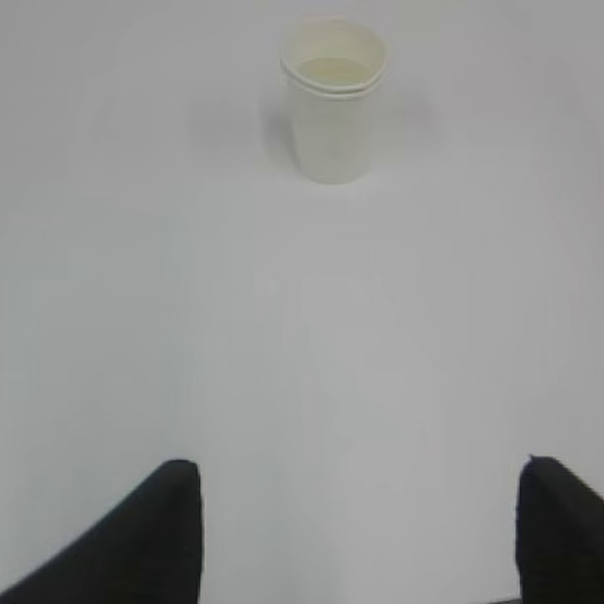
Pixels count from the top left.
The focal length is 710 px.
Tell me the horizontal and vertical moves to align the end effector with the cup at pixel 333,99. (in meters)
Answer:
Left: 0.013 m / up: 0.044 m
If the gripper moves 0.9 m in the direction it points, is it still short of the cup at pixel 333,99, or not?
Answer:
No
